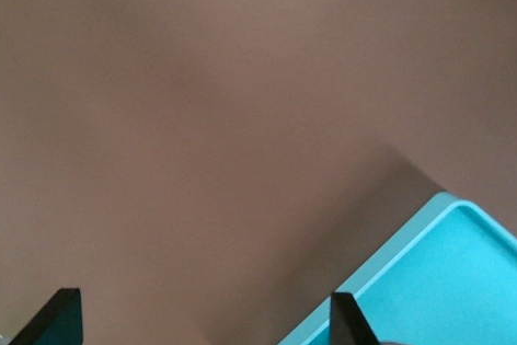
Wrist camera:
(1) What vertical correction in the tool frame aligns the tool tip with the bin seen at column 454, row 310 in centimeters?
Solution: 13.7 down
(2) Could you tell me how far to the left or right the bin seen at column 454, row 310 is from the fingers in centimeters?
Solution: 23.3 to the right
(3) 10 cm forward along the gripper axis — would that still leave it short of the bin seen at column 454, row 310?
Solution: Yes
